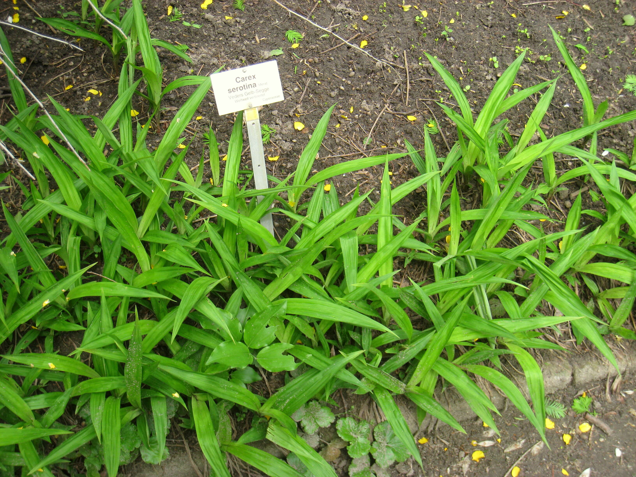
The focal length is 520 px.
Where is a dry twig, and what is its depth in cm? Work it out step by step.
Position in the image: (373, 127)
Edges: (362, 149), (387, 103)
Apparent size = √((387 − 362)² + (149 − 103)²) = 52 px
Real size ≈ 9.2 cm
Depth = focal length × real size ÷ apparent size = 520 × 9.2 ÷ 52 = 92.0 cm
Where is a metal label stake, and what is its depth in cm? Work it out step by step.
Position in the image: (248, 100)
Edges: (245, 66), (272, 234)
Apparent size = √((272 − 245)² + (234 − 66)²) = 170 px
Real size ≈ 22.9 cm
Depth = focal length × real size ÷ apparent size = 520 × 22.9 ÷ 170 = 70.0 cm
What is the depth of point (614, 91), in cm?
98.6
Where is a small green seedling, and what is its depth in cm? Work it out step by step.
Position in the image: (313, 416)
Edges: (291, 417), (335, 416)
Apparent size = √((335 − 291)² + (417 − 416)²) = 44 px
Real size ≈ 5.7 cm
Depth = focal length × real size ÷ apparent size = 520 × 5.7 ÷ 44 = 67.4 cm
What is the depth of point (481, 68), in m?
0.981
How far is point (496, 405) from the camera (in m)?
0.751
